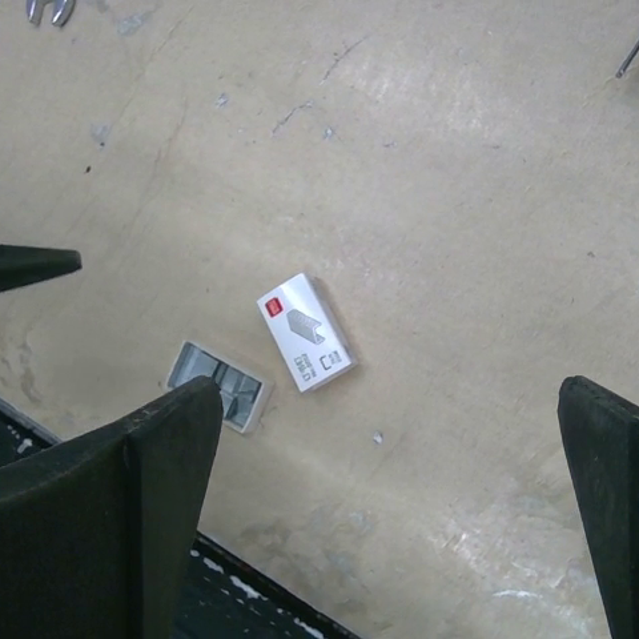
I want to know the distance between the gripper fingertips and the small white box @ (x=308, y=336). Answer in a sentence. From the fingertips, the distance to the small white box @ (x=308, y=336) comes to 15.1 cm.
